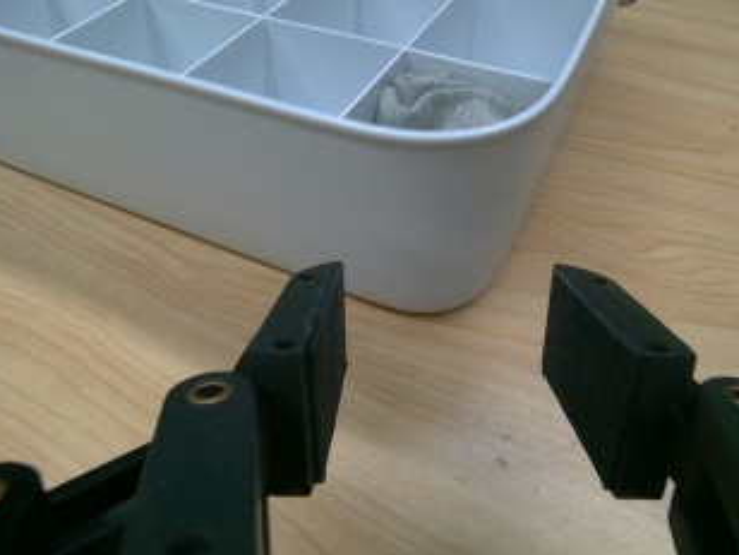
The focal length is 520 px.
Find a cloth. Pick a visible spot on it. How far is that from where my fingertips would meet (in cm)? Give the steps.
Where the fingertips would meet: pixel (445, 318), depth ≈ 11.2 cm
Cloth: pixel (428, 102), depth ≈ 17.8 cm
Ahead = object depth - fingertip depth = 17.8 - 11.2 = 6.6 cm
Right of the fingertips ≈ -0.1 cm
Down from the fingertips ≈ -7.0 cm
Straight-line distance = sqrt(ahead^2 + right^2 + down^2) = sqrt(6.6^2 + (-0.1)^2 + (-7.0)^2) = 9.6 cm
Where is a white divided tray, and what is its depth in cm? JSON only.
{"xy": [183, 106], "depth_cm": 13.9}
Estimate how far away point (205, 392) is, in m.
0.069
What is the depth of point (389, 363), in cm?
17.1
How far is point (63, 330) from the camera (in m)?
0.180
